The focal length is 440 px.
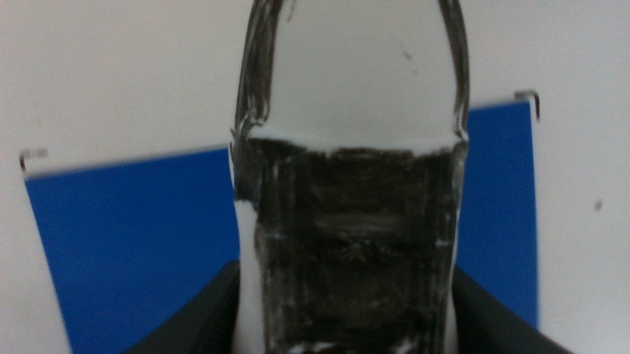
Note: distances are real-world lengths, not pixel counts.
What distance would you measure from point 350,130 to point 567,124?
0.14 m

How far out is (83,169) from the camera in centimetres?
18.6

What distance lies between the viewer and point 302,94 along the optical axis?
0.250ft

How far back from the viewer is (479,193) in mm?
180

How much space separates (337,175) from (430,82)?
23 millimetres

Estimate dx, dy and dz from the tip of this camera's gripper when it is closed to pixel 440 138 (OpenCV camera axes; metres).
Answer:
(0.037, -0.046, 0.032)

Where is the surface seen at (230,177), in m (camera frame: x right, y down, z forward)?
(-0.032, -0.001, 0.182)

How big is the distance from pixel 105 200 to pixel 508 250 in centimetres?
16.8

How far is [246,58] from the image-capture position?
8.7 centimetres

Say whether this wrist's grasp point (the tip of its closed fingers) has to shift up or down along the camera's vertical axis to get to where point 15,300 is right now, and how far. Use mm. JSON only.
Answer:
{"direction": "down", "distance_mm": 21}

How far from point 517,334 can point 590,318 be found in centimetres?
13.5

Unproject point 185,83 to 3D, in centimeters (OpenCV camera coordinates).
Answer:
(-4.9, -3.9, 17.9)

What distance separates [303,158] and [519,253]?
14.3cm

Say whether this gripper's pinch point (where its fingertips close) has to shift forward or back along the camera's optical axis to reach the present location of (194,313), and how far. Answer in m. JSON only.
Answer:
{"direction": "back", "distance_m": 0.030}

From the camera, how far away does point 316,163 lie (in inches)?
2.98

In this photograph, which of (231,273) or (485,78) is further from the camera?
(485,78)

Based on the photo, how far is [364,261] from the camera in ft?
0.25

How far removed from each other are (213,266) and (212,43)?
0.09 m

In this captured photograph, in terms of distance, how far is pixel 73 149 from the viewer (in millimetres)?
185

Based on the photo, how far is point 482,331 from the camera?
0.08 m

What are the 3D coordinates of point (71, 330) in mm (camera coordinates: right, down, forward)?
(-104, 67, 197)

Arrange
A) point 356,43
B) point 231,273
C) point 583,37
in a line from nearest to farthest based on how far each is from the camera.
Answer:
point 356,43 < point 231,273 < point 583,37

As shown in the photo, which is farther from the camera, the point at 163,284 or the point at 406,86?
the point at 163,284

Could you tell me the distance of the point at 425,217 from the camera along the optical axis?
0.445 ft

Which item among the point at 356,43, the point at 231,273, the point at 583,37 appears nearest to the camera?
the point at 356,43

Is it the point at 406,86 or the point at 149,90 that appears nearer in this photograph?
the point at 406,86

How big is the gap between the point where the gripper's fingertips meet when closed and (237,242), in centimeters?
7.7
